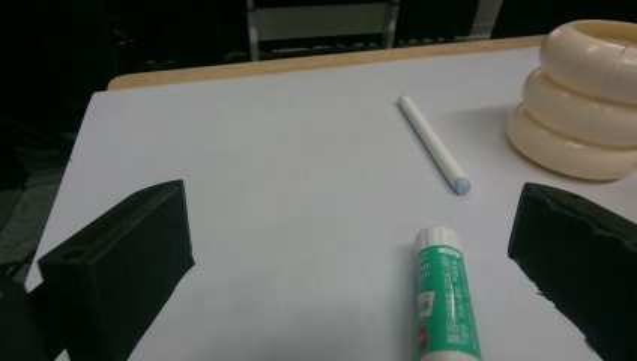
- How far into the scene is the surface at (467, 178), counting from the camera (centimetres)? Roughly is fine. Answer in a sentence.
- The camera is separated from the surface at (467, 178) by 24 cm.
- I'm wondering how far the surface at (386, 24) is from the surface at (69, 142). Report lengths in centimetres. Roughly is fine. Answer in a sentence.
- Taking depth into account, the surface at (69, 142) and the surface at (386, 24) are 158 cm apart.
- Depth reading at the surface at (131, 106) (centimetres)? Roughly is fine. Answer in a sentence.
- The range from the camera to the surface at (131, 106) is 33 cm.
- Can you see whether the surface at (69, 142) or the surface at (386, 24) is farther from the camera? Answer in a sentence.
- Of the surface at (69, 142) and the surface at (386, 24), the one farther from the camera is the surface at (386, 24).
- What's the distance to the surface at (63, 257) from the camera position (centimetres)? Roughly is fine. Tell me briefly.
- The surface at (63, 257) is at a depth of 6 cm.
